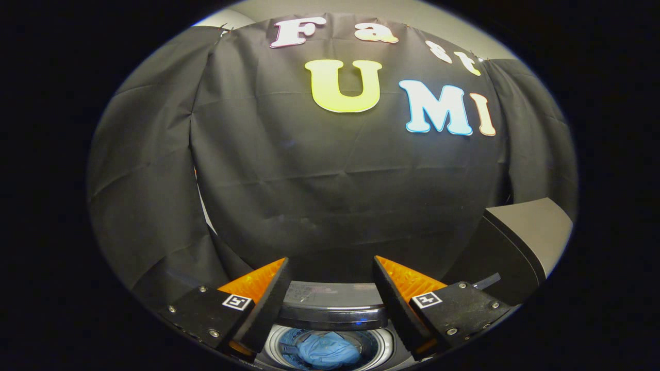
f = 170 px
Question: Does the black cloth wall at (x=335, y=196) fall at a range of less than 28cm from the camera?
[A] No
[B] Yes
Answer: A

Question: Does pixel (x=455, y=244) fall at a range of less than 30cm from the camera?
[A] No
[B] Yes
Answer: A

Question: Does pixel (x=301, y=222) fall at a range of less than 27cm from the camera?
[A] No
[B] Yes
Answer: A

